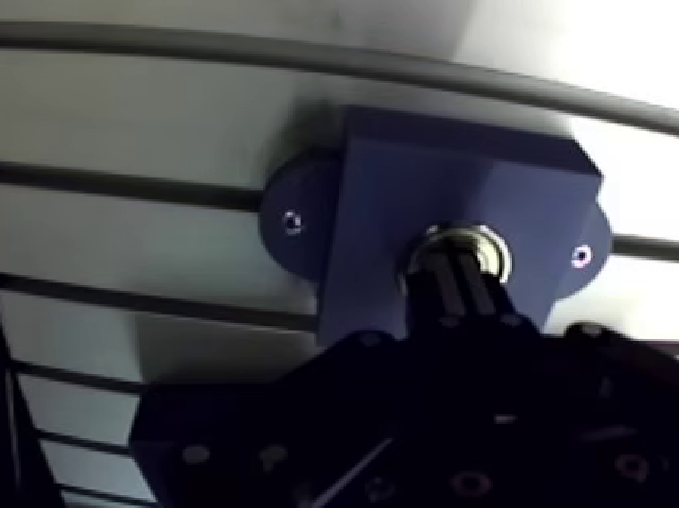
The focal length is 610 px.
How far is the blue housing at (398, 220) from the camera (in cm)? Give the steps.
Physical size ≈ 10.3 cm
Endpoints: (260, 234), (597, 202)
Apparent size = √((597 − 260)² + (234 − 202)²) = 339 px
Depth = focal length × physical size ÷ apparent size = 610 × 10.3 ÷ 339 = 18.5 cm
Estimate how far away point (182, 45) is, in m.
0.174
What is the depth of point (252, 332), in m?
0.228
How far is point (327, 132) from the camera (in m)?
0.185
